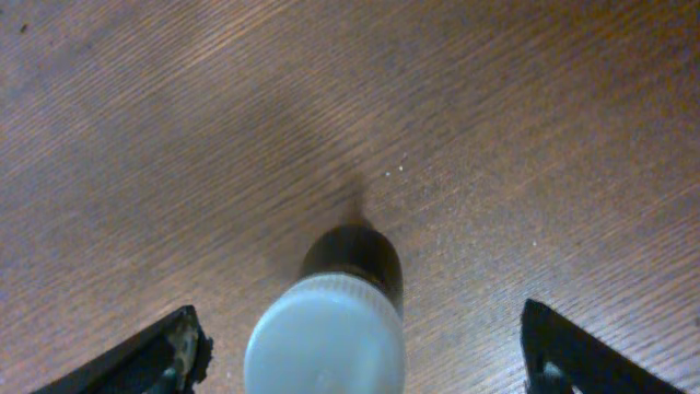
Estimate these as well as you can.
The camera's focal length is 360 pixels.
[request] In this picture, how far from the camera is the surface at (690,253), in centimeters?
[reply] 15.8 centimeters
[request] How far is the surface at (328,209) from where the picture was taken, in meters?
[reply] 0.174 meters
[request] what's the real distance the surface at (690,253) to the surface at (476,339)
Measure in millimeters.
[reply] 103 millimeters
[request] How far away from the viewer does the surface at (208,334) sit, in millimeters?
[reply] 174 millimeters
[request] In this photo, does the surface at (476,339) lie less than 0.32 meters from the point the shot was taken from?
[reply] Yes
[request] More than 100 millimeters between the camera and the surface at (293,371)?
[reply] No
